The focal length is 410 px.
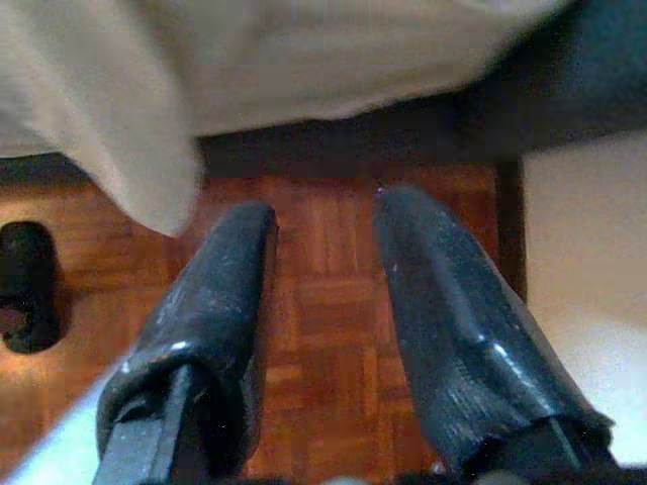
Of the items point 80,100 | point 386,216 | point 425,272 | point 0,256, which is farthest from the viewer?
point 0,256

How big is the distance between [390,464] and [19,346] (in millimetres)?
646

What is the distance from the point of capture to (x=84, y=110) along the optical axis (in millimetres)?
180

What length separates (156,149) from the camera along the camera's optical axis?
20.3cm

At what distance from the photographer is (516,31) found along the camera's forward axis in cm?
26.1

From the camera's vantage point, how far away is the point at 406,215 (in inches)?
3.17

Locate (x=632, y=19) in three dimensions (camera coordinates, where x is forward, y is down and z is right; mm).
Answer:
(223, -120, 170)

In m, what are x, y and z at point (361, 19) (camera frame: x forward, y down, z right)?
(0.220, -0.118, 0.021)

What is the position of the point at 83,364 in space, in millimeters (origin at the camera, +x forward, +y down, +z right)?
(653, 203, -384)

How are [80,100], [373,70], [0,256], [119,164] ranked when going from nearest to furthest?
[80,100]
[119,164]
[373,70]
[0,256]

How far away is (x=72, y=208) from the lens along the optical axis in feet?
2.086

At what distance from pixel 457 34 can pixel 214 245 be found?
0.789 feet

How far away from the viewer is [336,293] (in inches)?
27.24

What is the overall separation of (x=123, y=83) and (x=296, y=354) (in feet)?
1.928

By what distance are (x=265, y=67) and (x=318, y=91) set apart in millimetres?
53

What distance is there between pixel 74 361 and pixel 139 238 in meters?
0.223

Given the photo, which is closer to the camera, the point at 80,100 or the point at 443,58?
the point at 80,100

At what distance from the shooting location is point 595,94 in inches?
10.15

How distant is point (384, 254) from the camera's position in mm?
92

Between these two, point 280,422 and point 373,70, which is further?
point 280,422

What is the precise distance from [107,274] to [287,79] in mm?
531

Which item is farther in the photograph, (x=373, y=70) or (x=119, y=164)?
(x=373, y=70)

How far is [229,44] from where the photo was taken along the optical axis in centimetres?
20.8
